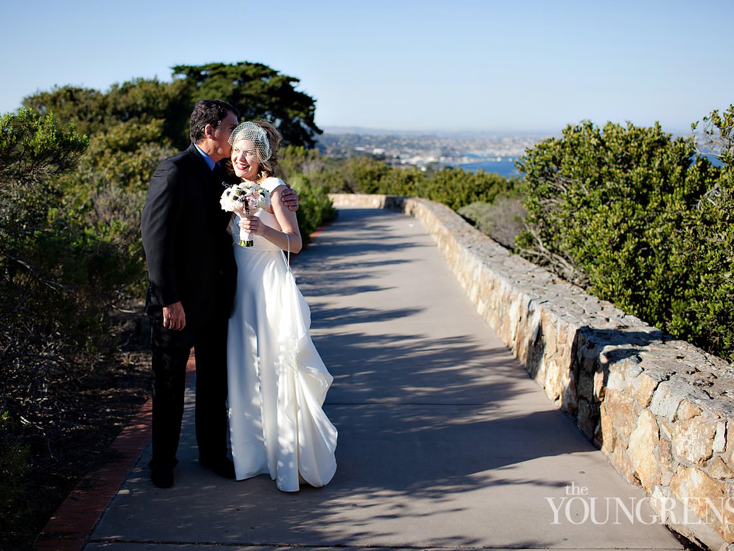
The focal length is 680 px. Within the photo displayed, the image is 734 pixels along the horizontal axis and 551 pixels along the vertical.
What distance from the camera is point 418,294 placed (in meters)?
9.87

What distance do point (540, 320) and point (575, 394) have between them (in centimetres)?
109

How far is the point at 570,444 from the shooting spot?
4459 millimetres

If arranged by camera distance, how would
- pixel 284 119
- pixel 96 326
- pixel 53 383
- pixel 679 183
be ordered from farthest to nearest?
pixel 284 119, pixel 679 183, pixel 96 326, pixel 53 383

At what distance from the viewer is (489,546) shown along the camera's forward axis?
126 inches

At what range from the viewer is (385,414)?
4.98 metres

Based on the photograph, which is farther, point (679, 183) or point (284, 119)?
point (284, 119)

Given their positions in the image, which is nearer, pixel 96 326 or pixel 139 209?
pixel 96 326

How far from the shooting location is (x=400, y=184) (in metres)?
39.1

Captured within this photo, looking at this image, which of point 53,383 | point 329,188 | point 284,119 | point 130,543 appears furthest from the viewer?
point 284,119

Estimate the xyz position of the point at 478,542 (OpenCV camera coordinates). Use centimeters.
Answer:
(53, 127, 323)

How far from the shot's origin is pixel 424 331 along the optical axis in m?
7.56

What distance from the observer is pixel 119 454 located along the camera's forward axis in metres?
4.17

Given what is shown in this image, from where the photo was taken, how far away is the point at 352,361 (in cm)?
634

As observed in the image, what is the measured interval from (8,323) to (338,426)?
2.30m

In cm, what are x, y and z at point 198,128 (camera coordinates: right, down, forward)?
(-93, -82, 374)

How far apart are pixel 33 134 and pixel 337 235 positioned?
13.5 meters

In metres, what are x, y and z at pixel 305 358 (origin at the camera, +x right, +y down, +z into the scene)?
(-0.34, 0.45, 3.68)

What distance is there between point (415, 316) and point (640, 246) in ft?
9.30

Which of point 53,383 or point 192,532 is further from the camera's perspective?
point 53,383

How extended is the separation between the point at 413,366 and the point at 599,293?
6.24ft

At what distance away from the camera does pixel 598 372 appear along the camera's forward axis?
443 centimetres

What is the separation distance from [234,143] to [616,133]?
18.0 ft
